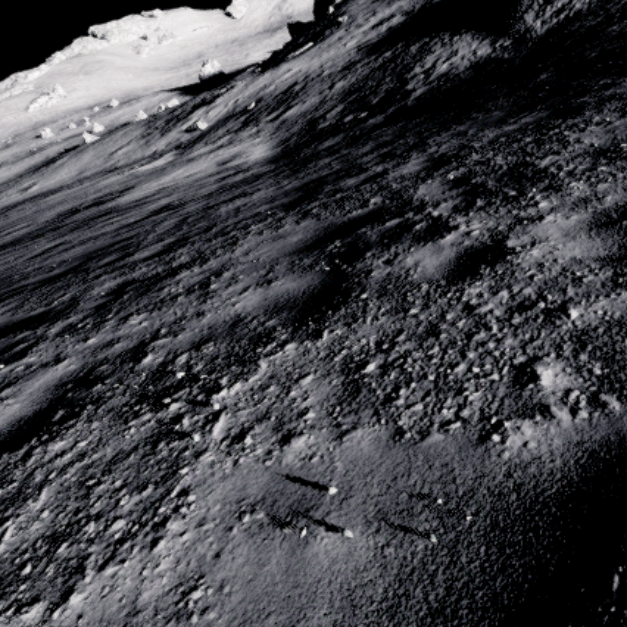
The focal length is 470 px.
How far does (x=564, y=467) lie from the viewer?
5.44 ft

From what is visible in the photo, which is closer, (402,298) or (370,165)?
(402,298)

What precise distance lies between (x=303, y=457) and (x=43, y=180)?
45.9 m

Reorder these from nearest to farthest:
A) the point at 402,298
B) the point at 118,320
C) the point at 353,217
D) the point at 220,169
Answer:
the point at 402,298, the point at 118,320, the point at 353,217, the point at 220,169

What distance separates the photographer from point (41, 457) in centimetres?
269

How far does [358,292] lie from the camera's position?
11.6 ft

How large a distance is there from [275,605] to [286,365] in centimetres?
152

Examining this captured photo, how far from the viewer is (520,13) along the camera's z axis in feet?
66.1

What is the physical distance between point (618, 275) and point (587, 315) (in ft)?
1.52

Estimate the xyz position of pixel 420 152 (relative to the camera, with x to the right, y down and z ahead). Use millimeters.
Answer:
(1778, -2676, 8099)

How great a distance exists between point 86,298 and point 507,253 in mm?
4737

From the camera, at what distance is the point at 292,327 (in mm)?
3323

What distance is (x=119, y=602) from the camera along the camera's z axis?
5.40 ft

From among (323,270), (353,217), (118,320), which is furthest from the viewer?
(353,217)

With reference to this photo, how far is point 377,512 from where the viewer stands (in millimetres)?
1700

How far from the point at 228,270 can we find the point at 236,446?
2999mm

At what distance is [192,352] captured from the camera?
3415 mm

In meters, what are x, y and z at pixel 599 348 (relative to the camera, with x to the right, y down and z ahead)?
(1.31, 0.16, 2.19)

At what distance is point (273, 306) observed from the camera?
3766 millimetres

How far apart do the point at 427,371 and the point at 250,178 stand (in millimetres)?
12579

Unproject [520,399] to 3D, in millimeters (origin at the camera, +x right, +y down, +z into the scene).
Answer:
(887, 374, 2028)

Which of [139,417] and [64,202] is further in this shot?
[64,202]
